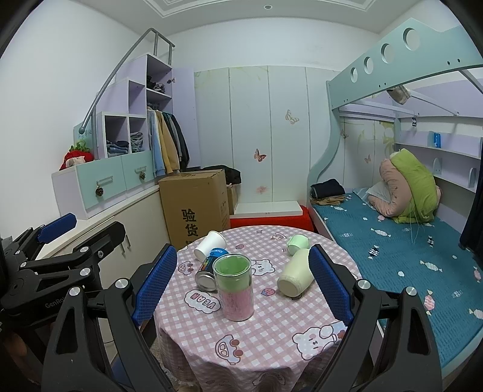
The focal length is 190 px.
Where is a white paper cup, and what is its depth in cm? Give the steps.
Position in the image: (213, 240)
Endpoints: (194, 253), (223, 236)
Span in the image = √((223 − 194)² + (253 − 236)²) = 34 px
Real span ≈ 10.3 cm
Depth = focal length × real span ÷ span in the image = 190 × 10.3 ÷ 34 = 57.6 cm
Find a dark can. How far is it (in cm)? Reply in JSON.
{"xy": [203, 278], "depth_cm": 39.4}
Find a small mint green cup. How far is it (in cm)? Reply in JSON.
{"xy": [232, 268], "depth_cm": 33.3}
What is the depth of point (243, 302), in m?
0.304
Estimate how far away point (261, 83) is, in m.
1.644
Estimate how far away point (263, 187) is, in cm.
195.4
